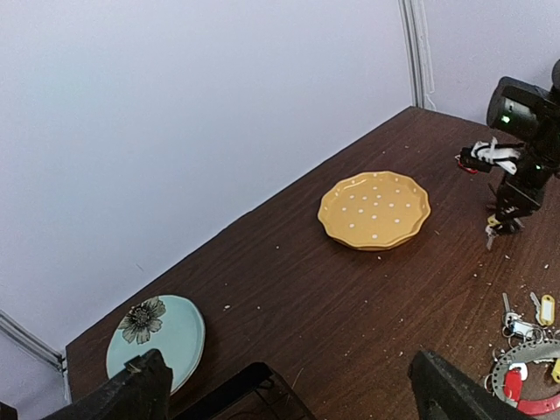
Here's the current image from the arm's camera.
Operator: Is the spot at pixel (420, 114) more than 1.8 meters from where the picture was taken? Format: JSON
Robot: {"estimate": false}
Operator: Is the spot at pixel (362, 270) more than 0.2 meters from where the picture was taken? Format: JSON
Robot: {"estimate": true}
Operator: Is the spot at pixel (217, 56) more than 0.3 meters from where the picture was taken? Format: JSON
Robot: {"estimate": true}
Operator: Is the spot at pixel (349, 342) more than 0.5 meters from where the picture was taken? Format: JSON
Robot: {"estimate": false}
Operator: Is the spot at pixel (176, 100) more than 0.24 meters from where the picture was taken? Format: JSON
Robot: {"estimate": true}
